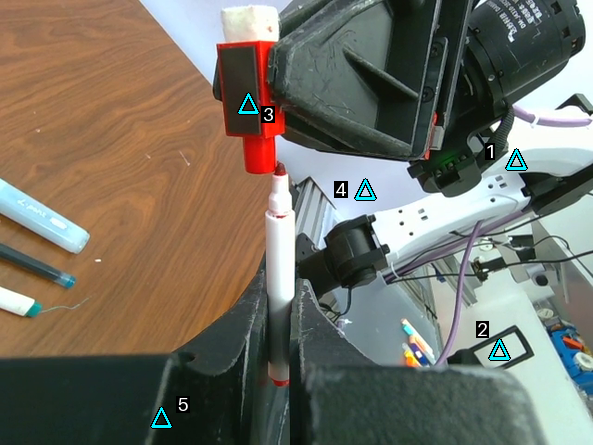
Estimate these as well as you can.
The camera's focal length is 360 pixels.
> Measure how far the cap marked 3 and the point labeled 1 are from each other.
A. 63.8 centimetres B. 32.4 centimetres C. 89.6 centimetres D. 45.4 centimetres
B.
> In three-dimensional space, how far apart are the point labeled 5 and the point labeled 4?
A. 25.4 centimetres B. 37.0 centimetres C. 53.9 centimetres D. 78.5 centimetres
D.
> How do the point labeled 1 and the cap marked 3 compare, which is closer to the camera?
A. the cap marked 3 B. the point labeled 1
A.
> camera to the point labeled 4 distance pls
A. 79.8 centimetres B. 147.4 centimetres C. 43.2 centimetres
A.
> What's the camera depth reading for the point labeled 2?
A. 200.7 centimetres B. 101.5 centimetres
A.
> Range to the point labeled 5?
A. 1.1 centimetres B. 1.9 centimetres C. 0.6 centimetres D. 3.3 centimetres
D.
